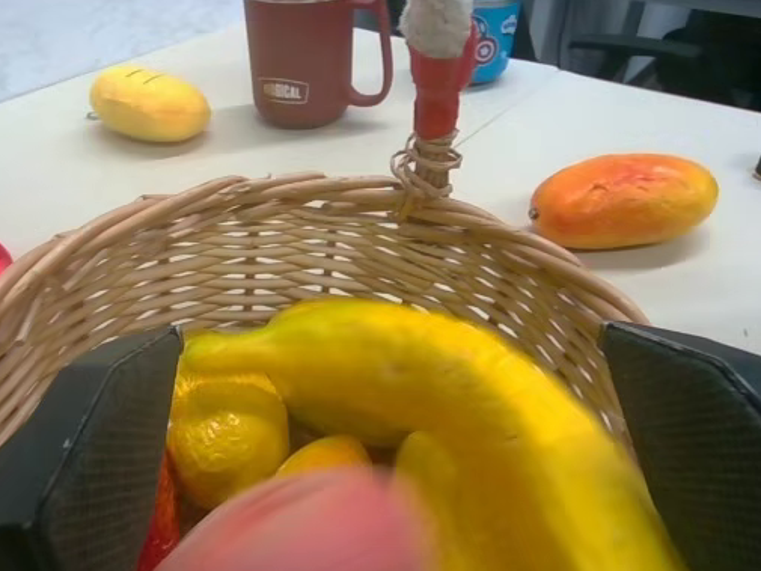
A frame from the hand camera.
1. which direction does the basket at column 235, row 249 need to be dragged to reach the mango, right or left? Answer in JSON.
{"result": "right"}
2. Is the 4 cm opening of the gripper wide enough for the mango? Answer in JSON.
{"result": false}
